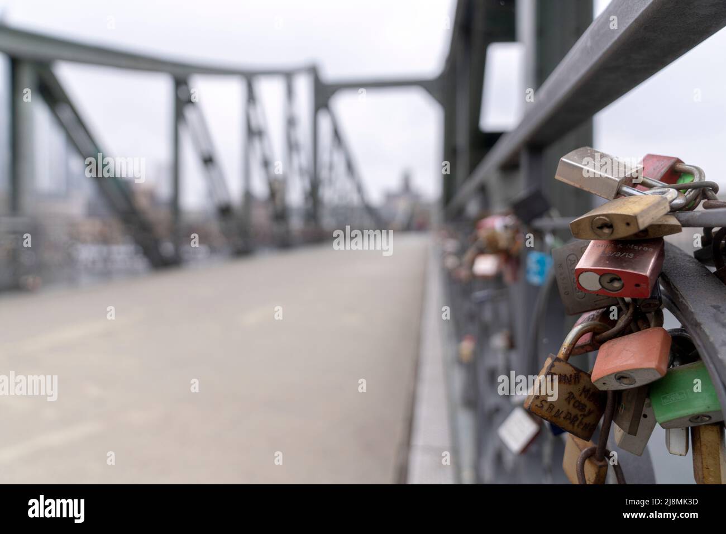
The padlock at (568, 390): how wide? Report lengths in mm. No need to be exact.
42

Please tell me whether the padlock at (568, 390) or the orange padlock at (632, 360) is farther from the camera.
padlock

